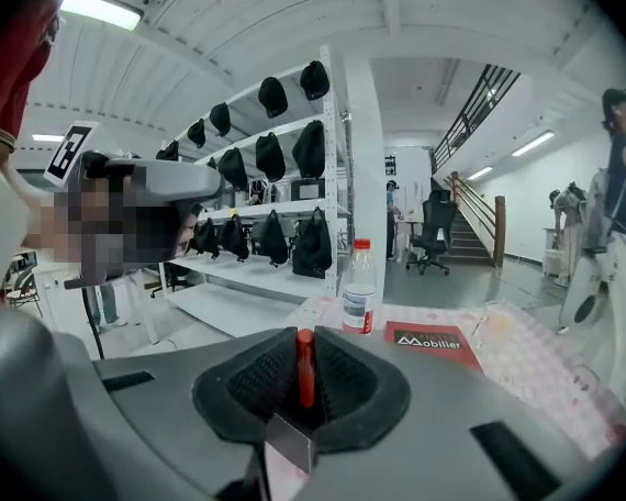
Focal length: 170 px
Tell me if the spot at pixel x=166, y=169 is farther away than the red cap seen at x=362, y=244. True or false? -> False.
Range to the spot at pixel x=397, y=309 (cm)? Round it. -> 46 cm.
Is it the case that the spot at pixel x=175, y=294 is closer to the camera than the spot at pixel x=265, y=268? True or false? -> False.
how far is the red cap seen at x=362, y=244 from the spot at pixel x=226, y=335 in real life
In cm, please. Round it. -> 146 cm.
Which lies at the greater depth: the spot at pixel x=179, y=144 or the spot at pixel x=446, y=242? -> The spot at pixel x=446, y=242.
